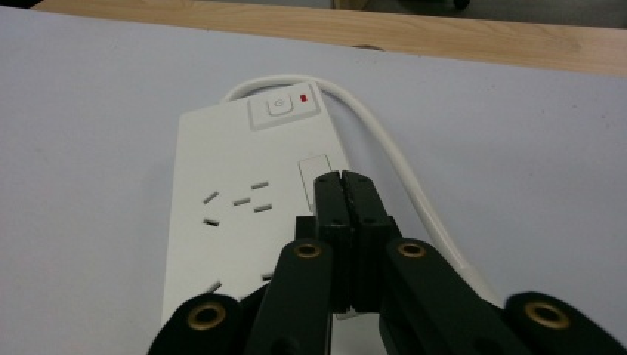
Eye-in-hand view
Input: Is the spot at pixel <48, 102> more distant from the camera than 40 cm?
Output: No
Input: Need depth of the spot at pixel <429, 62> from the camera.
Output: Measured from the camera, the spot at pixel <429, 62> is 22.4 cm away.
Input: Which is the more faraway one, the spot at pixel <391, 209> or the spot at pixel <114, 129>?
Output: Between the spot at pixel <391, 209> and the spot at pixel <114, 129>, the one lying at greater depth is the spot at pixel <114, 129>.
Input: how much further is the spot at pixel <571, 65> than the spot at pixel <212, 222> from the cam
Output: The spot at pixel <571, 65> sits deeper in the scene than the spot at pixel <212, 222>, by 9.3 cm.
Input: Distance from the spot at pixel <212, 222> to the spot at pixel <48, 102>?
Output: The vector from the spot at pixel <48, 102> to the spot at pixel <212, 222> has a length of 23.9 cm.
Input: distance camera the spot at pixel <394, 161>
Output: Measured from the camera, the spot at pixel <394, 161> is 14.7 cm away.
